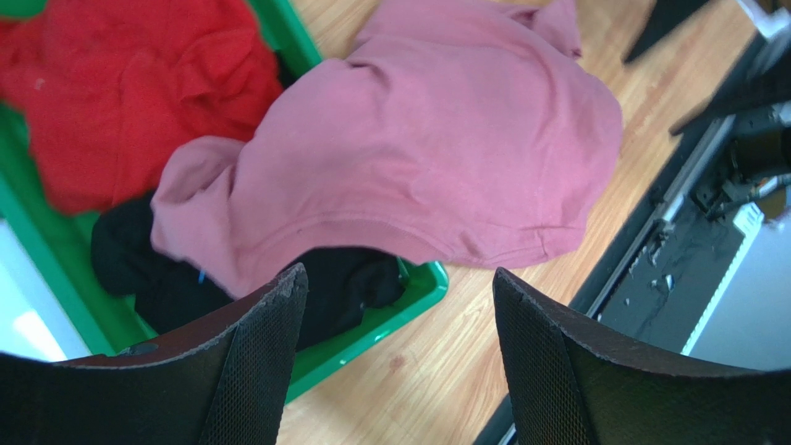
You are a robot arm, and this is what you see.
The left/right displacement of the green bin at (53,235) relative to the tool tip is 24.4cm left.
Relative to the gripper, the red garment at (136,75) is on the left.
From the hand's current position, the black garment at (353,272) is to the left.
